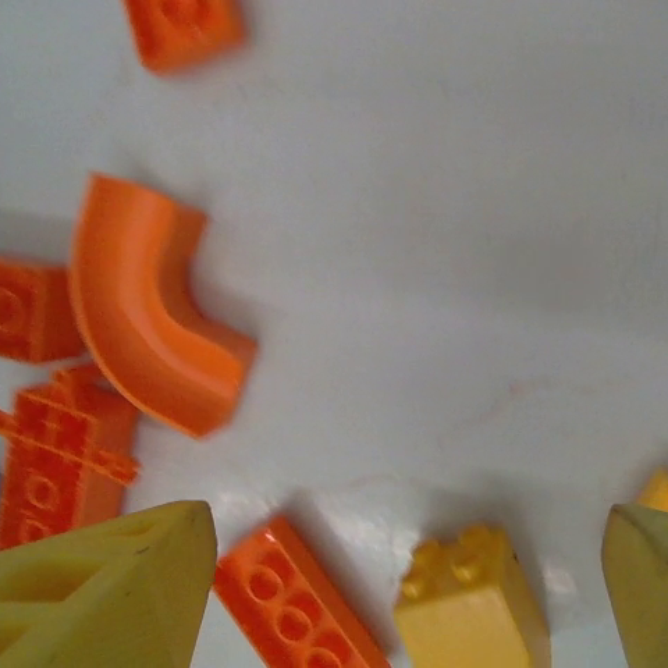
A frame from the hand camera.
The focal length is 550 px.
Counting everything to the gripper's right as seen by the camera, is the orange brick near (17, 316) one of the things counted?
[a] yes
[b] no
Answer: [b] no
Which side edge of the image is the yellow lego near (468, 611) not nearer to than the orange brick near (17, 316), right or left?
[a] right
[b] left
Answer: [b] left
